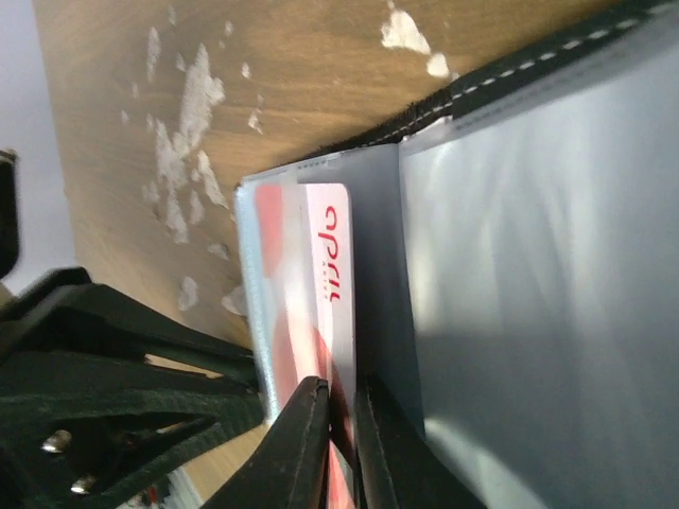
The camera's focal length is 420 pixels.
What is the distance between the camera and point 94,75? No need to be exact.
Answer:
~297 mm
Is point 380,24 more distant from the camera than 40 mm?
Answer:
Yes
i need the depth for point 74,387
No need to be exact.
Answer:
~122 mm
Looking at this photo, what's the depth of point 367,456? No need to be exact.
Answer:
~66 mm
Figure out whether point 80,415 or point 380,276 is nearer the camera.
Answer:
Point 380,276
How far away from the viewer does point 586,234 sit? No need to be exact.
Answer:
~63 mm
